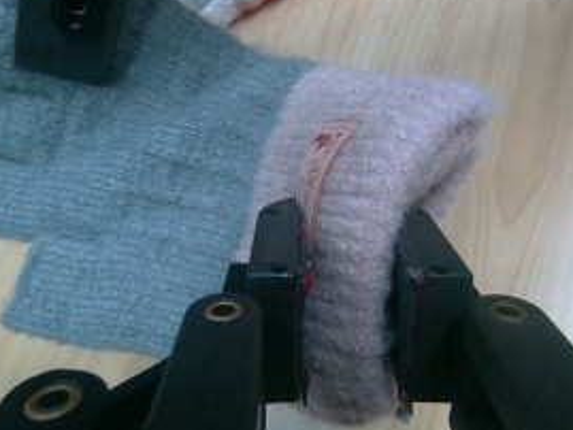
Does the gap between the lens and the pale pink cuff @ (378, 169) exceed 4.1 centimetres? Yes.
What's the distance from my viewpoint to the grey knit @ (133, 160)? 13.0 centimetres.
Compare the depth of point (514, 254) and point (490, 62). Which is farther? Point (490, 62).
Of point (96, 22) and point (62, 96), which lies nearer to the camera? Point (96, 22).
Say how far the grey knit @ (133, 160) is from the pale pink cuff @ (378, 169). 7.2 centimetres.
Give me the depth of point (35, 167). 13.3 centimetres.
Tell me the distance from the viewpoint to point (288, 37). 30.5 centimetres.
